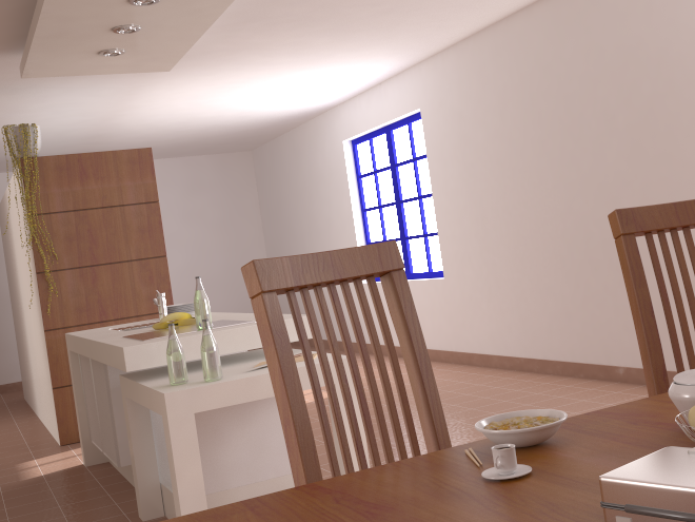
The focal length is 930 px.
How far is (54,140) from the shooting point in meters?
9.13

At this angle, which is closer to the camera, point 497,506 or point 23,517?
point 497,506

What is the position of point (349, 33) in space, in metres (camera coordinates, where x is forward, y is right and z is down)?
(6.25, 0.01, -1.53)

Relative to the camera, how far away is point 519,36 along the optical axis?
20.6ft

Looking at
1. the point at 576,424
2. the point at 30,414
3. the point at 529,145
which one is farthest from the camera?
the point at 30,414

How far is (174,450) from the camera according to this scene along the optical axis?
3.35m

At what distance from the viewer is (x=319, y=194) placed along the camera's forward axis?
10095mm

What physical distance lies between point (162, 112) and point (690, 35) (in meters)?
4.92

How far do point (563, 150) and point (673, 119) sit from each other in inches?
40.5

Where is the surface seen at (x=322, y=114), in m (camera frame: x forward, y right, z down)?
(9.71, -0.25, -1.52)

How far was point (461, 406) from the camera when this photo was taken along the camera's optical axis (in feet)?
18.9

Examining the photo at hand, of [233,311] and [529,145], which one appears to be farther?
[233,311]

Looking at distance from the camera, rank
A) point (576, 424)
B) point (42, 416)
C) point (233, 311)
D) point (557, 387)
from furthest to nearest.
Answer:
point (233, 311), point (42, 416), point (557, 387), point (576, 424)

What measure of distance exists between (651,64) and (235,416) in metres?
3.04

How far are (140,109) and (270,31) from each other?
2491 millimetres

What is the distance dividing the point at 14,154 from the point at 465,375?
359 centimetres

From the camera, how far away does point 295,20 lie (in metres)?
5.73

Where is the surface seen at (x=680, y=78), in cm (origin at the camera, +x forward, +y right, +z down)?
(496, 181, -99)

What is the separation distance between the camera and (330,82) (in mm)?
7995

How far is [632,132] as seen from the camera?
5.37 metres

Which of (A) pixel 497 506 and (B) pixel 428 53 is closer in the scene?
(A) pixel 497 506

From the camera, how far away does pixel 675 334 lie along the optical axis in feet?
6.21

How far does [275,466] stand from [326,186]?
20.0 ft
